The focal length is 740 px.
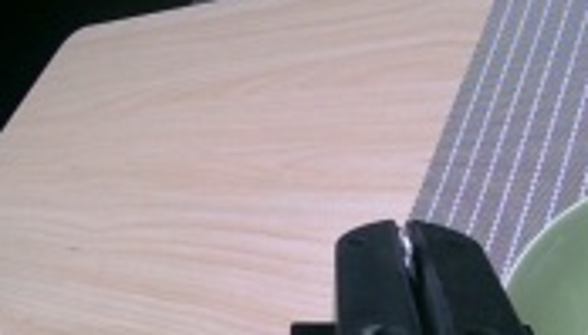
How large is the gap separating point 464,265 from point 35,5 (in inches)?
56.90

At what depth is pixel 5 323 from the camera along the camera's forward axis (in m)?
0.540

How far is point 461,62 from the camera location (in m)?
0.446

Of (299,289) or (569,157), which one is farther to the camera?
(299,289)

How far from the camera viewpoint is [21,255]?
58.5 centimetres

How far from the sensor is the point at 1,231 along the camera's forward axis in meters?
0.625

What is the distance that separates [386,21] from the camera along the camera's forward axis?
0.514 meters

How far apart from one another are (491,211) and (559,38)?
0.118 meters

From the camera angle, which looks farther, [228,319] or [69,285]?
[69,285]

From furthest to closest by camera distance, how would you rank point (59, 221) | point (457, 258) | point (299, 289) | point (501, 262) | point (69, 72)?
point (69, 72), point (59, 221), point (299, 289), point (501, 262), point (457, 258)

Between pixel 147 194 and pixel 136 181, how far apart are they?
2.3 cm

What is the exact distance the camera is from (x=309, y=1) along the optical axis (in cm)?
58.6

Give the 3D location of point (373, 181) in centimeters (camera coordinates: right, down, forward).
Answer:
(4.6, 0.8, 42.5)

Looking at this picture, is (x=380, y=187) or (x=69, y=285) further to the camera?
(x=69, y=285)

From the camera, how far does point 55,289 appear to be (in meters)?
0.531

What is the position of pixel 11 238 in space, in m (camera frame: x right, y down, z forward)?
(-0.231, 0.059, 0.611)

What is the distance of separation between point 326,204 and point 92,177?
24.6 cm

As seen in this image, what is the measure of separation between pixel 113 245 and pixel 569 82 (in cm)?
32.3

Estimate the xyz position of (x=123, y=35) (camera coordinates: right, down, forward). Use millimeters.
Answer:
(-166, -127, 739)

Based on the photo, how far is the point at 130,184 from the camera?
1.851 feet

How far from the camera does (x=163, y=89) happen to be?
627 millimetres

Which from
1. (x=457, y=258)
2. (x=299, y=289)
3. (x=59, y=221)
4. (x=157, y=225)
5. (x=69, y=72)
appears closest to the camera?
(x=457, y=258)
